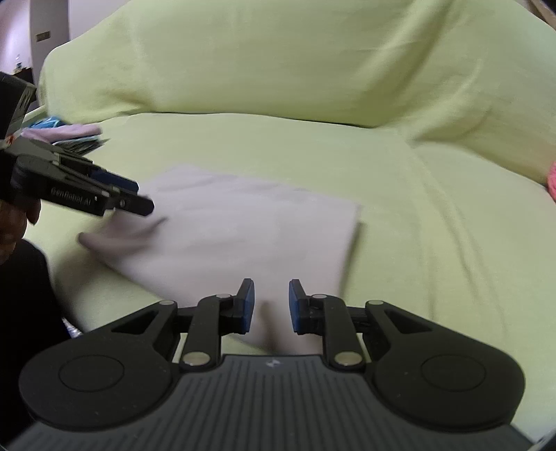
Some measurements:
Query: What's the camera's distance to the spot at [382, 117]? (Unit: cm) Roughly is fine. Format: JSON
Result: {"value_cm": 49}
Query: From where this photo was taken, how far away is the spot at [479, 273]? (Unit: cm) Roughly is fine. Format: JSON
Result: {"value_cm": 19}
Query: The spot at [173, 20] vs the spot at [155, 311]: is the first one nearer the camera? Format: JSON
Result: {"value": false}
Query: Checking: how far is the spot at [205, 12] from my camera right now? (Unit: cm) Roughly is fine. Format: JSON
Result: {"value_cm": 48}
Query: Could you tell me how far apart the spot at [205, 12] and the spot at [382, 117] really are? (Unit: cm) Roughly is fine. Format: JSON
Result: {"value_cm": 53}
